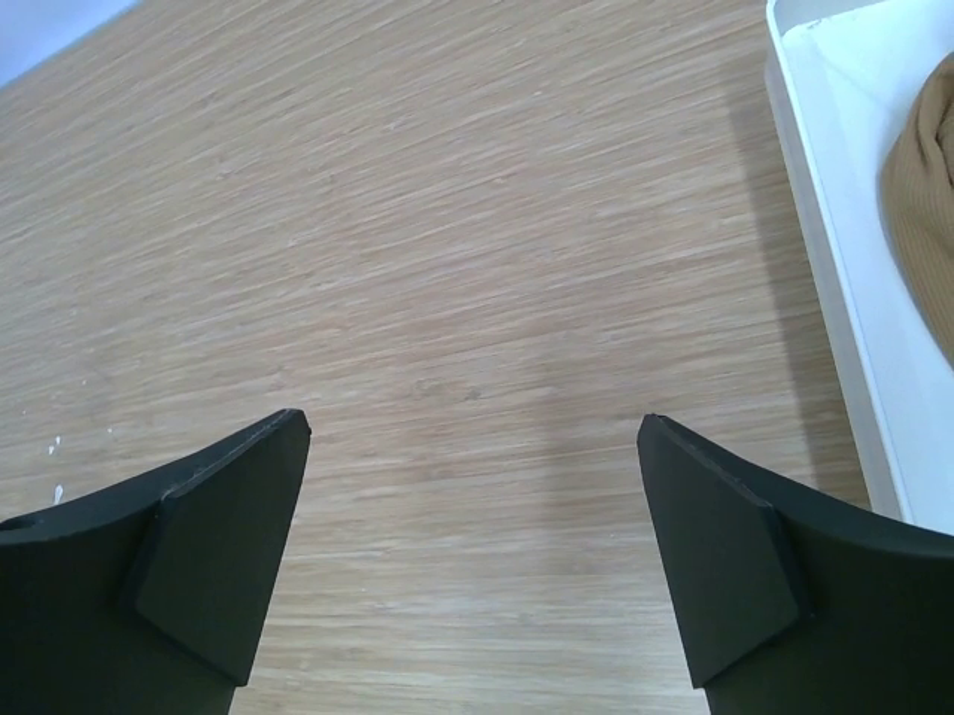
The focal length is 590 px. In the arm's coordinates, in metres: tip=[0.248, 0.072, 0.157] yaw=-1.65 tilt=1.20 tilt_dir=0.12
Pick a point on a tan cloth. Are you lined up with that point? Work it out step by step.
Tan cloth: pixel (918, 167)
Going straight down, the gripper lands at: (613, 471)
Error right in the image ≈ 0.134 m
Error up in the image ≈ 0.111 m
Image right, in the arm's axes = (cos(yaw), sin(yaw)) = (cos(-1.65), sin(-1.65)) = (-0.079, -0.997)
Image up, in the arm's axes = (-sin(yaw), cos(yaw)) = (0.997, -0.079)
Move = error right × image right + error up × image up = 0.134 × (-0.079, -0.997) + 0.111 × (0.997, -0.079) = (0.100, -0.142) m
New position = tip + move = (0.248, 0.072) + (0.100, -0.142) = (0.348, -0.070) m
Length of the move = √(0.100² + (-0.142)²) = 0.174 m
Lined up (within 0.02 m)? 0.174 ≥ 0.02, so no
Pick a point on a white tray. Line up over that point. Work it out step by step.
White tray: pixel (850, 67)
Going straight down, the gripper lands at: (613, 471)
Error right in the image ≈ 0.117 m
Error up in the image ≈ 0.164 m
Image right, in the arm's axes = (cos(yaw), sin(yaw)) = (cos(-1.65), sin(-1.65)) = (-0.079, -0.997)
Image up, in the arm's axes = (-sin(yaw), cos(yaw)) = (0.997, -0.079)
Move = error right × image right + error up × image up = 0.117 × (-0.079, -0.997) + 0.164 × (0.997, -0.079) = (0.154, -0.130) m
New position = tip + move = (0.248, 0.072) + (0.154, -0.130) = (0.402, -0.058) m
Length of the move = √(0.154² + (-0.130)²) = 0.202 m
Already lined up (within 0.02 m)? 0.202 ≥ 0.02, so no
